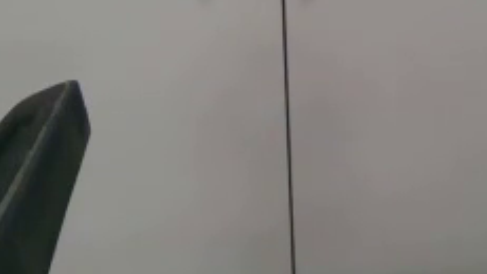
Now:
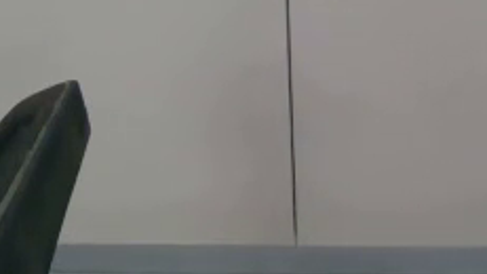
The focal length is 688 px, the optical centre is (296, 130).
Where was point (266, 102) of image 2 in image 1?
[261, 175]
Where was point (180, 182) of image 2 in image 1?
[161, 260]
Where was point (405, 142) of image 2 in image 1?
[424, 219]
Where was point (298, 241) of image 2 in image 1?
out of view
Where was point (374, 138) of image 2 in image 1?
[387, 214]
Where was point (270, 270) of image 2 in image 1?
out of view
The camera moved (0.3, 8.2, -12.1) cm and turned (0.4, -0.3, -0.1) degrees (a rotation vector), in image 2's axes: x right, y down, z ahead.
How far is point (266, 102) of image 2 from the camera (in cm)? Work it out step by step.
Match in image 1: (261, 175)
Lens distortion: small
Corrected for the turn = (261, 175) rotated by (-0.4, 0.3, 0.1) degrees = (265, 180)
Parallax in y = 180 - 102 = 78 px
Pixels from centre = 180 - 130 = 50 px
Depth = (focal length * move down - pixels from centre * move ahead) / parallax = (688 * 8.2 - 50 * (-12.1)) / 78 = (5641.6 - (-605)) / 78 = 6246.6 / 78 = 80.1 cm
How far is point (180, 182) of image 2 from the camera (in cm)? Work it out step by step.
Match in image 1: (161, 260)
Lens distortion: small
Corrected for the turn = (161, 260) rotated by (-0.4, 0.3, 0.1) degrees = (164, 265)
Parallax in y = 265 - 182 = 83 px
Pixels from centre = 265 - 130 = 135 px
Depth = (focal length * move down - pixels from centre * move ahead) / parallax = (688 * 8.2 - 135 * (-12.1)) / 83 = (5641.6 - (-1633.5)) / 83 = 7275.1 / 83 = 87.7 cm
